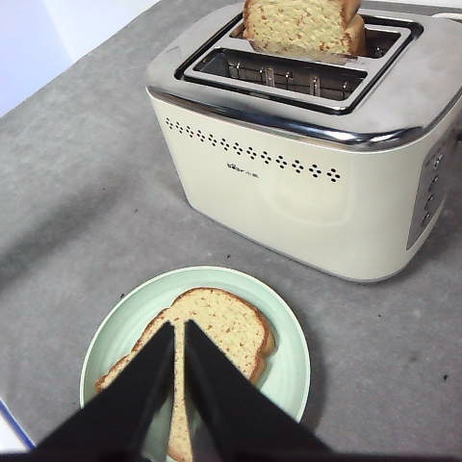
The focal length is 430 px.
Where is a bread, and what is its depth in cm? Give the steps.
Location: (290, 28)
Edges: (244, 29), (364, 29)
Size in the image = 364 - 244 = 120 px
Actual size: about 10.4 cm
Depth = focal length * actual size / size in the image = 430 * 10.4 / 120 = 37.3 cm
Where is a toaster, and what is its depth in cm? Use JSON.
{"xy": [320, 158], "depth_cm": 29.9}
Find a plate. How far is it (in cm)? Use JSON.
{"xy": [286, 379], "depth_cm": 36.2}
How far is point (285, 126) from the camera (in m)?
0.30
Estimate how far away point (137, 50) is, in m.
0.82
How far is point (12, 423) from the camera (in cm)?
41.3
